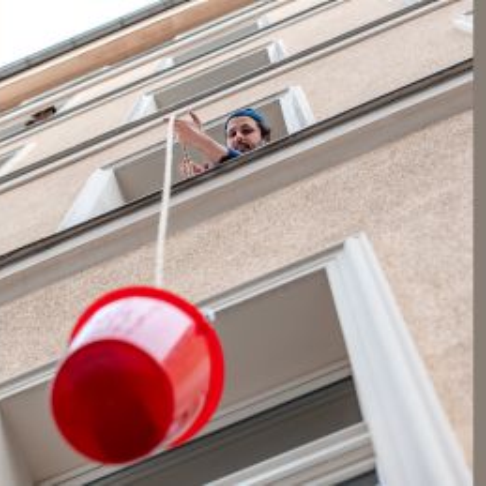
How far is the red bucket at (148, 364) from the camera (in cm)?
130.8
